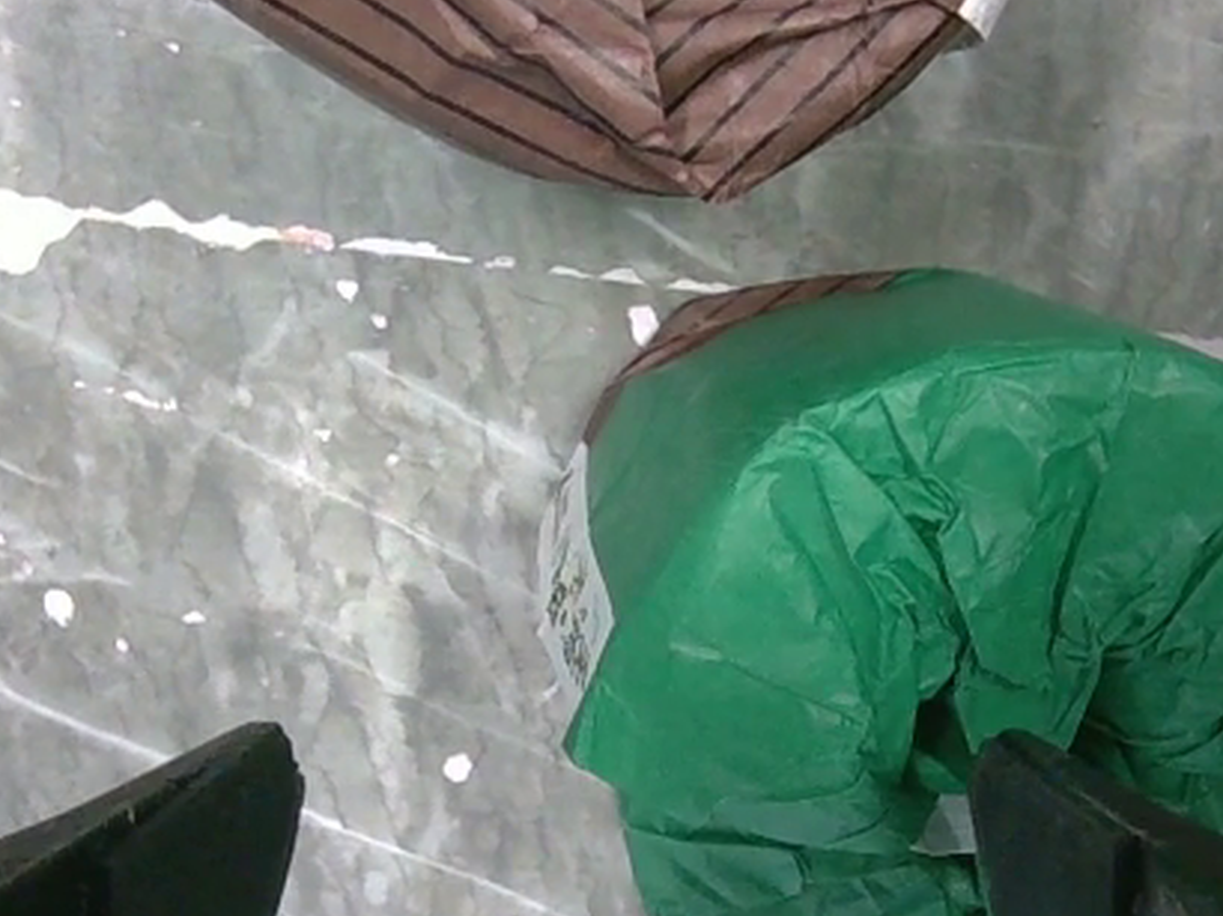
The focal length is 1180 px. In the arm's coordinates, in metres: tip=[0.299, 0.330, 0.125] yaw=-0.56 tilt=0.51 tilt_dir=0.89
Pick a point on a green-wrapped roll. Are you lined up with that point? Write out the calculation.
Green-wrapped roll: pixel (878, 523)
Where the gripper would land: (654, 738)
Gap right in the picture ≈ 0.027 m
Gap up in the picture ≈ 0.029 m
Picture right, in the arm's axes = (cos(yaw), sin(yaw)) = (cos(-0.56), sin(-0.56)) = (0.847, -0.531)
Picture up, in the arm's axes = (-sin(yaw), cos(yaw)) = (0.531, 0.847)
Move = gap right × picture right + gap up × picture up = 0.027 × (0.847, -0.531) + 0.029 × (0.531, 0.847) = (0.038, 0.010) m
New position = tip + move = (0.299, 0.330) + (0.038, 0.010) = (0.337, 0.340) m
Distance to move = √(0.038² + 0.010²) = 0.039 m
Lined up (within 0.02 m)? 0.039 ≥ 0.02, so no
